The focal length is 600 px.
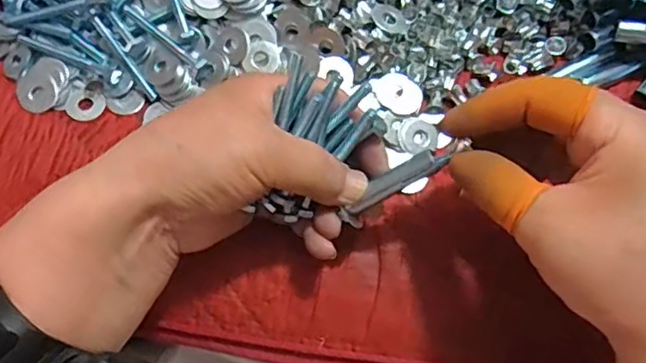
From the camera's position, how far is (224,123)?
262mm

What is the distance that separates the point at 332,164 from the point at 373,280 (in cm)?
7.3

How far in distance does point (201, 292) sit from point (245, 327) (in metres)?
0.030

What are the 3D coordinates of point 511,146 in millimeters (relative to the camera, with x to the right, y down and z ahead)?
(88, -16, 279)

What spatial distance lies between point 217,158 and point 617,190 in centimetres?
15.5

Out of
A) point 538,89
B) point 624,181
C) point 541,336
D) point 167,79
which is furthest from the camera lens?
point 167,79

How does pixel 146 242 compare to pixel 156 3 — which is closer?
pixel 146 242

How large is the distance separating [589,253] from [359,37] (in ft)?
0.576

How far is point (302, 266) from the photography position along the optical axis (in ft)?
1.021

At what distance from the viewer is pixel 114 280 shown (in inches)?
10.15

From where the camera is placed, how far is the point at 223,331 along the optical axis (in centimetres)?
31.8

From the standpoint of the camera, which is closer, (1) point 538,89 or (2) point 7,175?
(1) point 538,89

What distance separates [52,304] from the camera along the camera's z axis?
0.241 metres

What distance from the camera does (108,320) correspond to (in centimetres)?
26.2

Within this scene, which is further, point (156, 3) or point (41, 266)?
point (156, 3)

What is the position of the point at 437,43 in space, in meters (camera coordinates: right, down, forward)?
(0.065, -0.079, 0.340)

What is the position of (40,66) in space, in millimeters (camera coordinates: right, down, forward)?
(-163, -66, 343)

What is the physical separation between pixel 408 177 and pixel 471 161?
0.101 ft

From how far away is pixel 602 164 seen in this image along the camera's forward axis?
219mm

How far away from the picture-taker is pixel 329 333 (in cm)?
31.2

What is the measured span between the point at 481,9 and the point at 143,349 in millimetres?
287

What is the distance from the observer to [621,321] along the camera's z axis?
215 millimetres

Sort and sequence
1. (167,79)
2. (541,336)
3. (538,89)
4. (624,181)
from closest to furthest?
(624,181), (538,89), (541,336), (167,79)
